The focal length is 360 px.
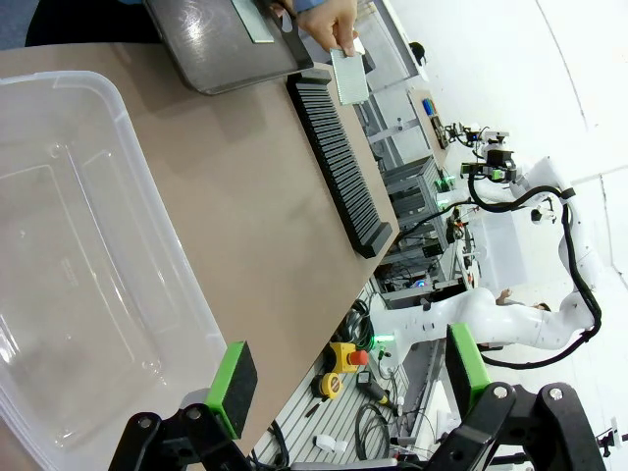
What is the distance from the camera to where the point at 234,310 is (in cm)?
48.3

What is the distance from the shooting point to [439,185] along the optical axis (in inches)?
109.90

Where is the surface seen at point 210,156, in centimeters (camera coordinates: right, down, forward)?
(-15.8, -12.8, 51.7)

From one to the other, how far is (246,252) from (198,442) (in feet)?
1.514

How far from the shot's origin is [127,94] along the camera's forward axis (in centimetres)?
40.0

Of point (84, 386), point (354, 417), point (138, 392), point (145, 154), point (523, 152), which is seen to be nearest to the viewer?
point (84, 386)

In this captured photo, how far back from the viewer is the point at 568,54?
9.274ft

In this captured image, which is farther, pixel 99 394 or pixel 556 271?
pixel 556 271

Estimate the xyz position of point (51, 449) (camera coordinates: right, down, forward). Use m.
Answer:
(-0.244, 0.194, 0.222)

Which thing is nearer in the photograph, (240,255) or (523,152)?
(240,255)

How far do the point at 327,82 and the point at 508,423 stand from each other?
37.68 inches

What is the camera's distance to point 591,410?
206.7cm

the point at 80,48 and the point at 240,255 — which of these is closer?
the point at 80,48

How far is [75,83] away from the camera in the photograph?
0.807 ft

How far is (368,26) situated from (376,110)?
100.4cm

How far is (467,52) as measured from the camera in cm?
329.9

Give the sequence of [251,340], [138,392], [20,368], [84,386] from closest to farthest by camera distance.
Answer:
[20,368]
[84,386]
[138,392]
[251,340]

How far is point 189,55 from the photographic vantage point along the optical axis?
17.62 inches

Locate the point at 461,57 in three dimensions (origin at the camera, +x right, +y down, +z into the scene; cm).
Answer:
(163.8, -203.3, 335.3)

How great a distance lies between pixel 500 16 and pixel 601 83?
1.405 m

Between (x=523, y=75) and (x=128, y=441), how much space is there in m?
4.324

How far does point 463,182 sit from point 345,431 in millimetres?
2843

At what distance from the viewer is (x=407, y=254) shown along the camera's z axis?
2.798 meters
